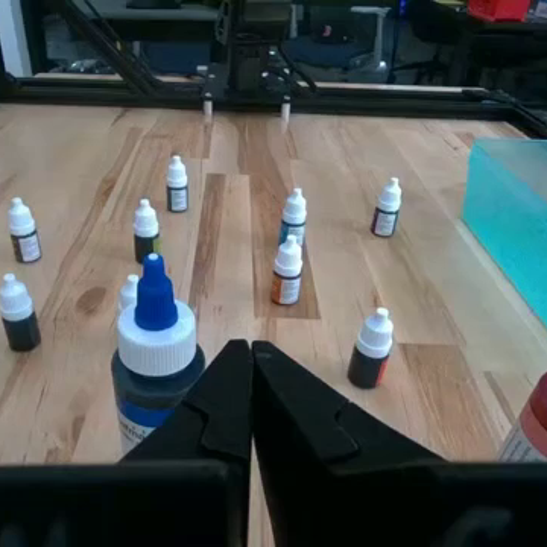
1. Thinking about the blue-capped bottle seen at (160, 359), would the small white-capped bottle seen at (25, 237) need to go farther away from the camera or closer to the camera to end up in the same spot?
Closer
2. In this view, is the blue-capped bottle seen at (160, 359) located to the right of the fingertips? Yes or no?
No
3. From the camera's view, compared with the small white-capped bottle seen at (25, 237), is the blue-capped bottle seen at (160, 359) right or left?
Right
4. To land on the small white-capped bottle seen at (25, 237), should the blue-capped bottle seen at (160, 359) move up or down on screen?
Up
